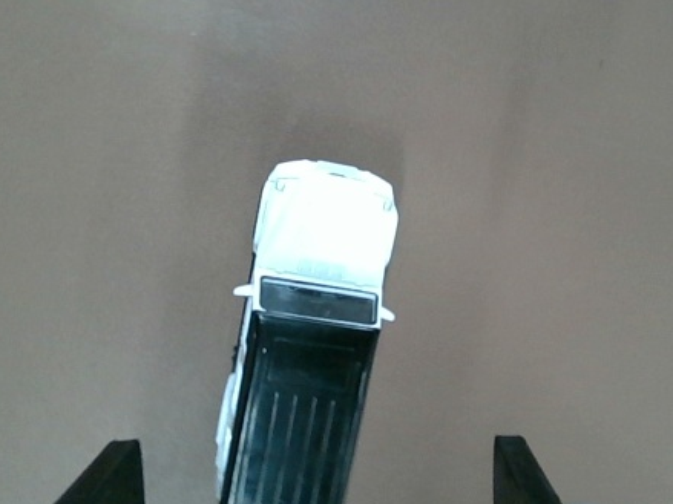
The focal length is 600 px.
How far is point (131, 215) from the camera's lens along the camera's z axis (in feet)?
0.762

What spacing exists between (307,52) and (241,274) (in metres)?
0.091

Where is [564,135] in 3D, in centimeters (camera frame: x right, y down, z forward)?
(9.6, -4.9, 24.3)

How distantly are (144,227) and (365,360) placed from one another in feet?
0.332

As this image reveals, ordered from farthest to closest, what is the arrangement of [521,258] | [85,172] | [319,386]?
[521,258]
[85,172]
[319,386]

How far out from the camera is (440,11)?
0.230m

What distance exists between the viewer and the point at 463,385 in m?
0.258

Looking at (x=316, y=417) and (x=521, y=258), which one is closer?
(x=316, y=417)

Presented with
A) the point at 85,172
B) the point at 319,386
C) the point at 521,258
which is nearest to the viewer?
the point at 319,386

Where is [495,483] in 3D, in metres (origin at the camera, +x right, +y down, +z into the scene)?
(0.039, 0.056, 0.145)

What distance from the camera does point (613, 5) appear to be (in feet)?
0.773

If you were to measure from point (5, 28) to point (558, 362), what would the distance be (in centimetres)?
25.9

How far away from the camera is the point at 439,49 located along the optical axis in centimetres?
23.2

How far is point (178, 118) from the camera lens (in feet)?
0.747

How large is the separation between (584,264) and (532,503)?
160 millimetres

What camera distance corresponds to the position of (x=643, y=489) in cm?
27.6

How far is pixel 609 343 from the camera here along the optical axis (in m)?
0.262

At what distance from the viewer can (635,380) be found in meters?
0.266

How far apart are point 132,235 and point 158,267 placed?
0.016 meters

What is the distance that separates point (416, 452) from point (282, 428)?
8.4 cm

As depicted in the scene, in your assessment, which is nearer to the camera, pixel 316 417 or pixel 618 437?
pixel 316 417

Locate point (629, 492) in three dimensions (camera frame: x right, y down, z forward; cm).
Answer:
(13.7, 11.2, 27.5)

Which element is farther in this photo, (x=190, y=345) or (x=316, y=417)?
(x=190, y=345)
